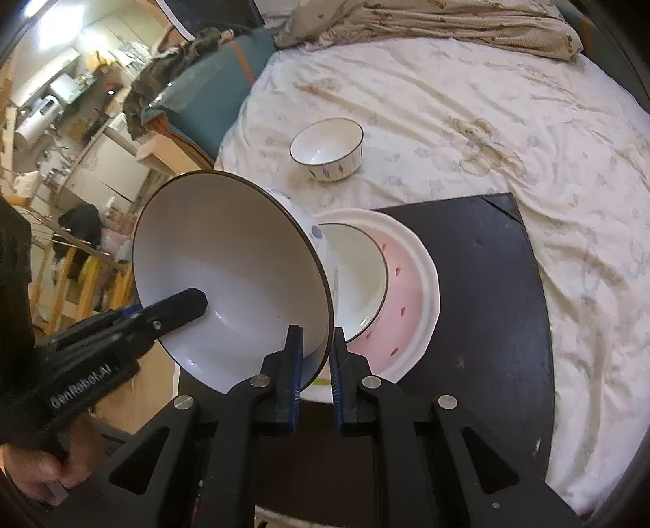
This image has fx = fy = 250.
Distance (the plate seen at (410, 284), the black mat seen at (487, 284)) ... 9.0 cm
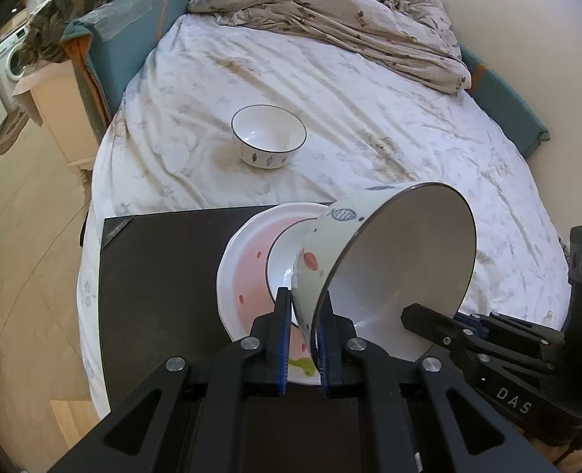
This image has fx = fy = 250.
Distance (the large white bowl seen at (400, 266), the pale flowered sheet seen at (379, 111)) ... 48.0 cm
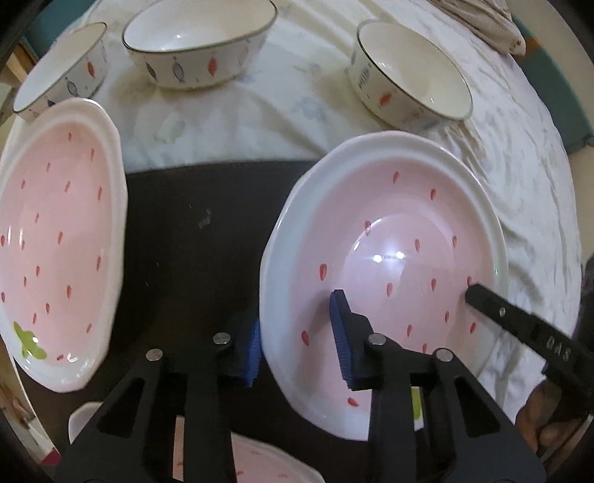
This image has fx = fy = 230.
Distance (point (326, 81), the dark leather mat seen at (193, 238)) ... 15.6 cm
